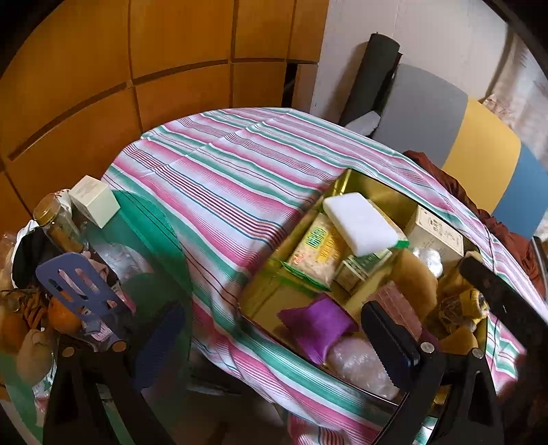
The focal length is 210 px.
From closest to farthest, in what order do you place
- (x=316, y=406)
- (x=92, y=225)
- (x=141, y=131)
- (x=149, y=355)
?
(x=149, y=355), (x=316, y=406), (x=92, y=225), (x=141, y=131)

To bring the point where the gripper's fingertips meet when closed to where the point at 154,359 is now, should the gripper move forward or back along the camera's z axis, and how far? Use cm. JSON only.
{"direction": "back", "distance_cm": 6.5}

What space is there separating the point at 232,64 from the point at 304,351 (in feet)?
2.754

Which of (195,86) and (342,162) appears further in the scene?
(195,86)

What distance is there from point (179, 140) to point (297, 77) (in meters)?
0.829

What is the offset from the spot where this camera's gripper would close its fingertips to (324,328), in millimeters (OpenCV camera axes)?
(42, 37, 24)

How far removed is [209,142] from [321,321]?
405 mm

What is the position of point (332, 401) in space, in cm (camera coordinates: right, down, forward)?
(5.3, 14.6, 14.1)

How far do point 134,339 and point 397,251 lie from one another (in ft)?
0.916

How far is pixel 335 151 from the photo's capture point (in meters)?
0.422

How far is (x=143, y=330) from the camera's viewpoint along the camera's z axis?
7.0cm

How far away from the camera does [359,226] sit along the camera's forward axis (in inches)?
8.56

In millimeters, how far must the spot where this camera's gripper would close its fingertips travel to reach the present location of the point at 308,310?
50

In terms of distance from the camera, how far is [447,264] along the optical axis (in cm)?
22.8

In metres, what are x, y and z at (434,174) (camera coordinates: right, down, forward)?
(0.460, -0.184, 0.448)

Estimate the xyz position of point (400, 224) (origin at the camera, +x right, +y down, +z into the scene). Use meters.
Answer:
(0.209, -0.024, 0.296)

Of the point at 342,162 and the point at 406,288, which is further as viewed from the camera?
the point at 342,162

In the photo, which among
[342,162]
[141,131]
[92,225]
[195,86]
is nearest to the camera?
[92,225]

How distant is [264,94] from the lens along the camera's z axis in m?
0.792

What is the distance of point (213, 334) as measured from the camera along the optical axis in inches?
7.13

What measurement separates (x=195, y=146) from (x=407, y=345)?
0.458m

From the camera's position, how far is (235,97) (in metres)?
0.678

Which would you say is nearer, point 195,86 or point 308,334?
point 308,334

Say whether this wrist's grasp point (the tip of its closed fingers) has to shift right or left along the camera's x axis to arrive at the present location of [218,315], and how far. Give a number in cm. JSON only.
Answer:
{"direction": "left", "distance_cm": 5.2}

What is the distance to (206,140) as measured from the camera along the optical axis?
0.409 m

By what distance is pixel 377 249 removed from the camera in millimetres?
207

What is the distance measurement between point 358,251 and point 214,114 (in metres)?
0.547
